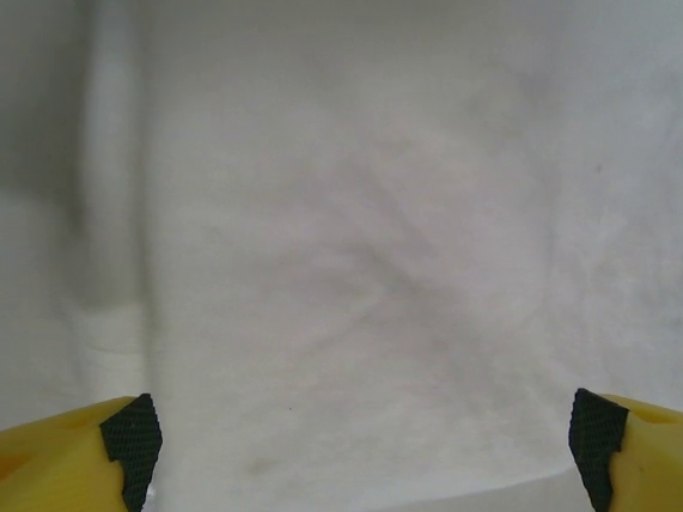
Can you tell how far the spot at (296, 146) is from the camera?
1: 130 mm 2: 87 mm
1
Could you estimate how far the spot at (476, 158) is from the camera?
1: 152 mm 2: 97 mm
1
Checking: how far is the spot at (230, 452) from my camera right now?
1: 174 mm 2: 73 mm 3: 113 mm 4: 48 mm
1
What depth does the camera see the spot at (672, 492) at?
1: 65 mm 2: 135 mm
1
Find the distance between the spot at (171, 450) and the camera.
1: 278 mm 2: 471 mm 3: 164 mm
3
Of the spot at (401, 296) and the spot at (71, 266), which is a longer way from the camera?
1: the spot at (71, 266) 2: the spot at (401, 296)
2
